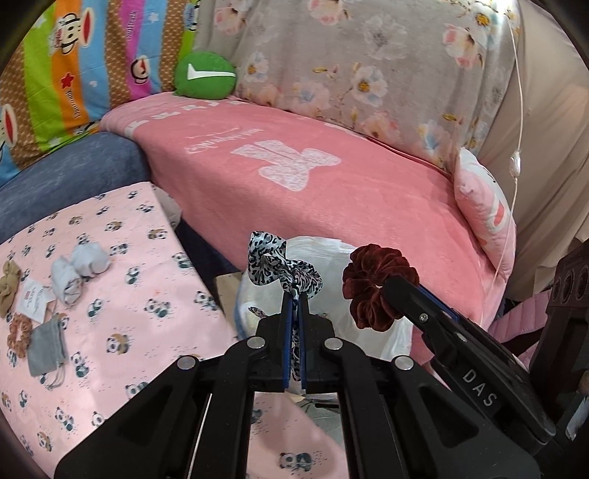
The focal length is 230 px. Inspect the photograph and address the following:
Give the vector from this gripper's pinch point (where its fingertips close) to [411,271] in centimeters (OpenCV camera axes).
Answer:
(8.0, -1.2, 1.1)

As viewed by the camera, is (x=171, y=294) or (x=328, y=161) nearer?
(x=171, y=294)

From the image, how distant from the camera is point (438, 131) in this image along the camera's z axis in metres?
0.715

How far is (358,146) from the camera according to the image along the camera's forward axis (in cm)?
75.9

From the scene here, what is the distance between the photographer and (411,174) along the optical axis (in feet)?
2.264

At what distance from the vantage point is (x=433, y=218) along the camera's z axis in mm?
512

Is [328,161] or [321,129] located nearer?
[328,161]

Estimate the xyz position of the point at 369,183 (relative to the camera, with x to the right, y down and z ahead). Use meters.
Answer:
(0.195, -0.147, 0.561)

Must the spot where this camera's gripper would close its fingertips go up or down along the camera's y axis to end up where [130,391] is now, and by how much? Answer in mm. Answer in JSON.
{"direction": "down", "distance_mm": 136}

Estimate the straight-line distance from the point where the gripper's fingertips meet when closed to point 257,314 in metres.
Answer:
0.155

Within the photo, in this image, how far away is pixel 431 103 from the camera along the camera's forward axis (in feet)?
2.161

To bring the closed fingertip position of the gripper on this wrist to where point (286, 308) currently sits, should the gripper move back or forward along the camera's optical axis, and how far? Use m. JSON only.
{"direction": "back", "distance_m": 0.025}

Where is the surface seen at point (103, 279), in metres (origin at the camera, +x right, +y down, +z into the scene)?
(-0.287, 0.061, 0.244)

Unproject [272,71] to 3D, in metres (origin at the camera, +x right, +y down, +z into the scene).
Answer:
(-0.111, -0.821, 0.884)

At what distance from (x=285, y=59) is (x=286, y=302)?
3.677 feet

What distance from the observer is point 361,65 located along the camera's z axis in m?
0.697

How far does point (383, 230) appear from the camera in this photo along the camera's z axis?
0.428 meters

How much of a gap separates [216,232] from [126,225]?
24.8 cm

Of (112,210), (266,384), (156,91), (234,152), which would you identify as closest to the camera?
(266,384)

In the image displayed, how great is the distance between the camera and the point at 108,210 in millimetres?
343

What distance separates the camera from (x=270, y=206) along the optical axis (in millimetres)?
436

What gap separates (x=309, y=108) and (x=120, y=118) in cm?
86.7

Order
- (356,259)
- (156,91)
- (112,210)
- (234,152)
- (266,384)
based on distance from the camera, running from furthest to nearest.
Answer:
(156,91) → (234,152) → (112,210) → (356,259) → (266,384)

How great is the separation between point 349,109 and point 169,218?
83.7 cm

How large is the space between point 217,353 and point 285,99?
111.9 cm

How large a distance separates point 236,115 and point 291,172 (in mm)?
491

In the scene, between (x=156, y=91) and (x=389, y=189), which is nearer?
(x=389, y=189)
